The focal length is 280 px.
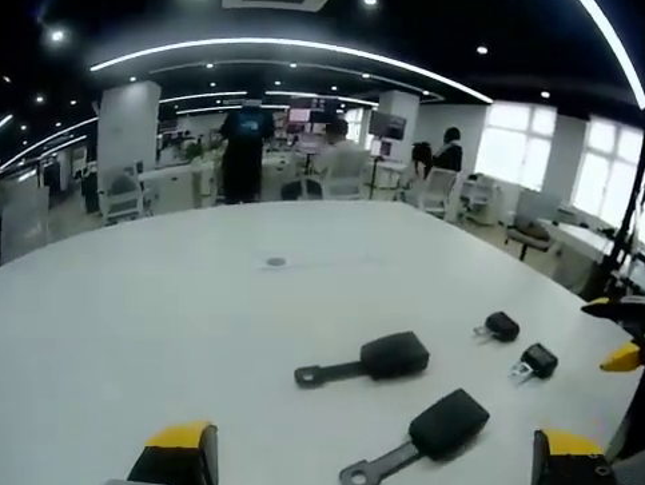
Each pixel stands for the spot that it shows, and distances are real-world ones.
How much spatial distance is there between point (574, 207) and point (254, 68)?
585.4 centimetres

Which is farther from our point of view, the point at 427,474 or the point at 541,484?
the point at 427,474

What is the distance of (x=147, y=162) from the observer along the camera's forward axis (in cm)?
359.2

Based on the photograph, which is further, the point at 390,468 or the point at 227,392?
the point at 227,392

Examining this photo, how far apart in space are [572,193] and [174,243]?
4598 millimetres

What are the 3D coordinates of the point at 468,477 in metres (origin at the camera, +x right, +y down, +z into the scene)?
(0.124, 0.205, 0.160)

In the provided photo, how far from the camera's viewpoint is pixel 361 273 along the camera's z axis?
0.552 meters

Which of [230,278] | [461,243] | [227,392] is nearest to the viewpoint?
[227,392]

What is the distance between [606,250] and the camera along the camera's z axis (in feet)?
4.056

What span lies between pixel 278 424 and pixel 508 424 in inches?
9.82

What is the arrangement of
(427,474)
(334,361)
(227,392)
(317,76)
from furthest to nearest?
(317,76) > (334,361) > (227,392) > (427,474)

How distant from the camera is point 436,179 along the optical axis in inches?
115.07

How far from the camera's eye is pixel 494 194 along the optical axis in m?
3.678

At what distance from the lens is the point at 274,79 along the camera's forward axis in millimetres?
5068

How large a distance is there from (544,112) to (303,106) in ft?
12.674

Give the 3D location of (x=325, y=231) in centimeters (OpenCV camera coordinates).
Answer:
(0.7, -3.0, 79.2)

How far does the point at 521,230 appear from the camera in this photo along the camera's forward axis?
7.724 feet

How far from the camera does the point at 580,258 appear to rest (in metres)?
1.429

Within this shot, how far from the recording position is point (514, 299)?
0.477 m

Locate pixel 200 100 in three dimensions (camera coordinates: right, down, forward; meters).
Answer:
(-2.610, -3.040, 5.012)

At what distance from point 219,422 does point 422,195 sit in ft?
10.150

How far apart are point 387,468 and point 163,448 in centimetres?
20.1
